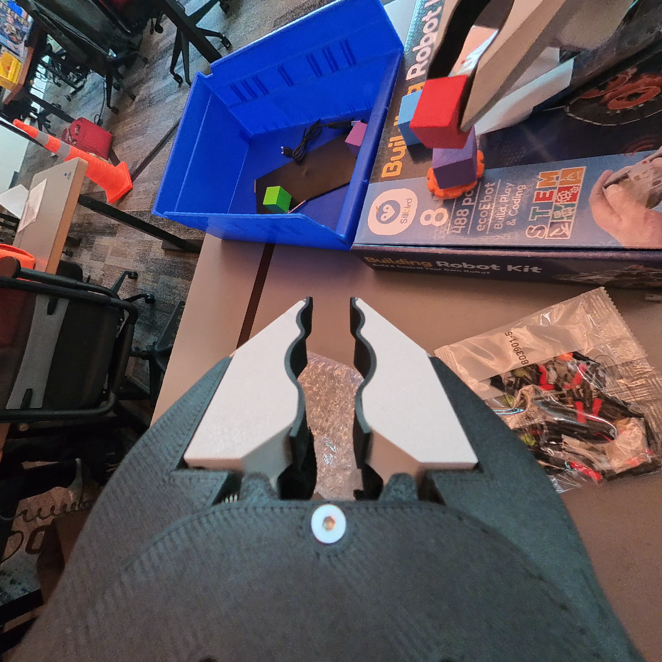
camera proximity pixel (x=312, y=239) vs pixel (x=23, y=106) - pixel (x=312, y=239)
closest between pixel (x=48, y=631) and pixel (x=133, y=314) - pixel (x=48, y=631)
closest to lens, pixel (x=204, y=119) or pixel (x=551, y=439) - pixel (x=551, y=439)
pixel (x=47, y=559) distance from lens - 165 cm
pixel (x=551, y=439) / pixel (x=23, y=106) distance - 584 cm
